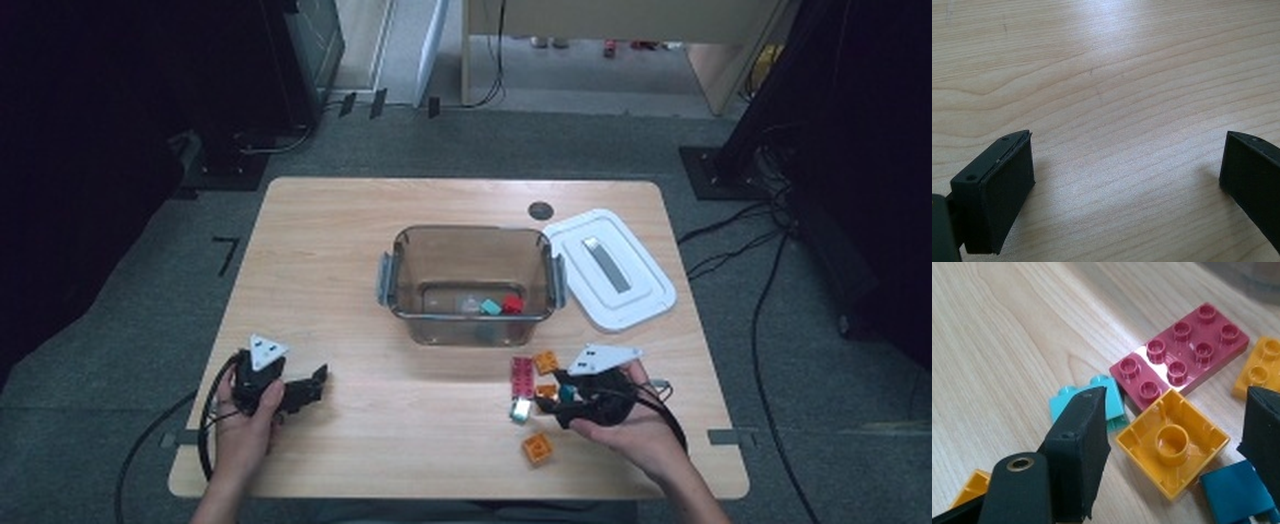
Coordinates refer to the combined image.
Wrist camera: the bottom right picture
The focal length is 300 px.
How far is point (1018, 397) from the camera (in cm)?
15.4
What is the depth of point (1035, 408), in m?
0.150
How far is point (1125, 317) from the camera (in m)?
0.170
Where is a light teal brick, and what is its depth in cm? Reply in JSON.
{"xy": [1114, 403], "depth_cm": 12.9}
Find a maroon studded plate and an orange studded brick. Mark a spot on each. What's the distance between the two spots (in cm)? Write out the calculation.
Maroon studded plate: pixel (1180, 356), depth ≈ 14.3 cm
Orange studded brick: pixel (1279, 371), depth ≈ 13.6 cm
Gap across the image ≈ 4.5 cm
Depth gap = 14.3 − 13.6 = 0.7 cm
Total distance = √(gap across the image² + depth gap²) = √(4.5² + 0.7²) = 4.6 cm
